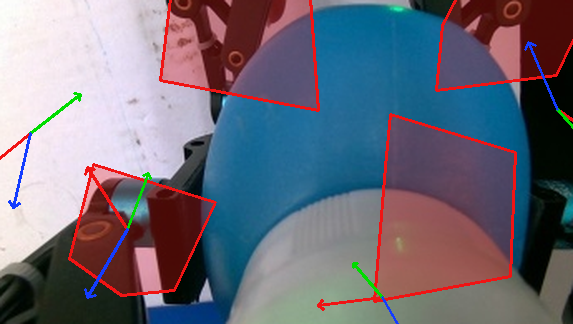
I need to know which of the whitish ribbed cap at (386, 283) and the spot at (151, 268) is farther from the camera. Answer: the spot at (151, 268)
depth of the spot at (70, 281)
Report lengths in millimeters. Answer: ~69 millimetres
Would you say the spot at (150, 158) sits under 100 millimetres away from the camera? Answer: no
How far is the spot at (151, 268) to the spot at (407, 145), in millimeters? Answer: ~303 millimetres
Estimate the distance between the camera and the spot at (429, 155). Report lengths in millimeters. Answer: ~74 millimetres
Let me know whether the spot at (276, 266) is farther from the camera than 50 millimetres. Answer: yes
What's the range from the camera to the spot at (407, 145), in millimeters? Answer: ~74 millimetres
